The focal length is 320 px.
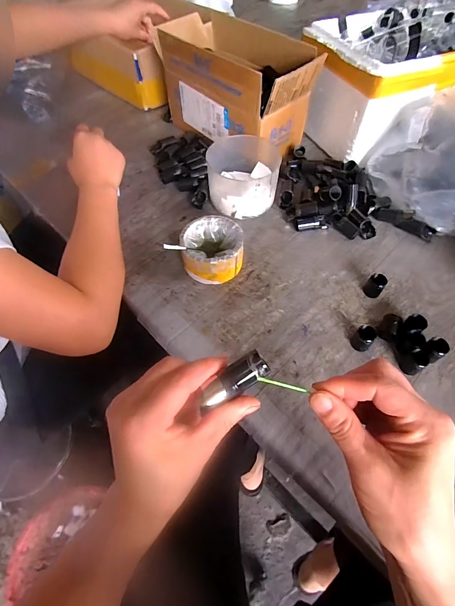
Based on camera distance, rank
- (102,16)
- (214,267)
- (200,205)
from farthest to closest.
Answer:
(102,16) → (200,205) → (214,267)

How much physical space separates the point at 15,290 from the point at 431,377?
47.1 centimetres

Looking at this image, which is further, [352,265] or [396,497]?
[352,265]

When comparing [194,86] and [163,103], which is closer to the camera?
[194,86]

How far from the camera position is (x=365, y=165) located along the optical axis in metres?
0.56

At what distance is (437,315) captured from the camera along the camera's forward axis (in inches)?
16.70

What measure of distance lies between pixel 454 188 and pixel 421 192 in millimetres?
44

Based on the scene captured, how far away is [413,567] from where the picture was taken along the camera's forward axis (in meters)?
0.18

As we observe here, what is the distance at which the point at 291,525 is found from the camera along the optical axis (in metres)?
0.95

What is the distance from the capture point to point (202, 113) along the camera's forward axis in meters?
0.58

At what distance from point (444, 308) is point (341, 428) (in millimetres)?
317

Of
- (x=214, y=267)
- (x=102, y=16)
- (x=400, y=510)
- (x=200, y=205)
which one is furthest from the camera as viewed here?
(x=102, y=16)

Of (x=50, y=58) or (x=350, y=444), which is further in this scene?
(x=50, y=58)

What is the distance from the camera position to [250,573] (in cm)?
89.3

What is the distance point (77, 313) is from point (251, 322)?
211 millimetres

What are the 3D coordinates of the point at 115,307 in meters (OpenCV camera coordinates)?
(-0.145, 0.005, 0.417)

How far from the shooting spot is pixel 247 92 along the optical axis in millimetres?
477

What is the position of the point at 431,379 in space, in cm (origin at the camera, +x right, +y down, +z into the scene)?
(24.0, 9.0, 37.6)

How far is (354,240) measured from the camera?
49.6cm

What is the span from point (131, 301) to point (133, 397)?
0.24 meters

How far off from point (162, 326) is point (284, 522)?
2.802 ft

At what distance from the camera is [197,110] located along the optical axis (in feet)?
1.91

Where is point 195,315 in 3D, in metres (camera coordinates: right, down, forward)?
(-0.042, 0.016, 0.427)
